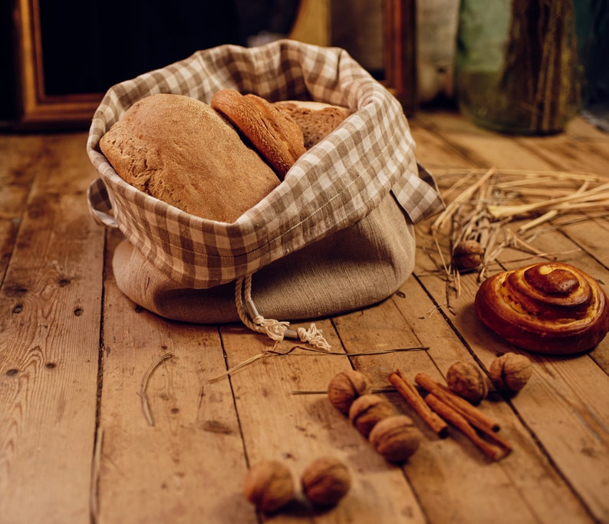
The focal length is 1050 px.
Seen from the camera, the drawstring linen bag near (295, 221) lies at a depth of 91.9 cm.
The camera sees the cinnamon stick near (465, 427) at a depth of 82.1 cm.
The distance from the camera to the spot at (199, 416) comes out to 84.4 cm.
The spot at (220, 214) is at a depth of 91.7 cm.
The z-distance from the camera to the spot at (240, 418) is 84.2 cm.
